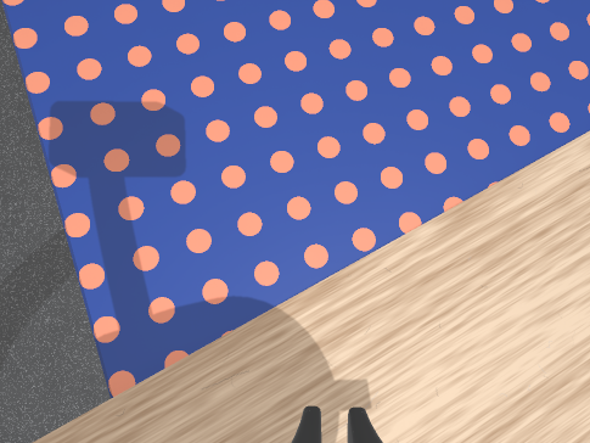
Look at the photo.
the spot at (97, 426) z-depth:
17.4 centimetres
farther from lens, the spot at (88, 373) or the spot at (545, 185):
the spot at (88, 373)
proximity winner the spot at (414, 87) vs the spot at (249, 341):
the spot at (249, 341)
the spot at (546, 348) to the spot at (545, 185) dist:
8.2 centimetres
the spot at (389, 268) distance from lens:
19.5 centimetres
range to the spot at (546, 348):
19.1 centimetres
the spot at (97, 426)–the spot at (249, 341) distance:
7.2 centimetres
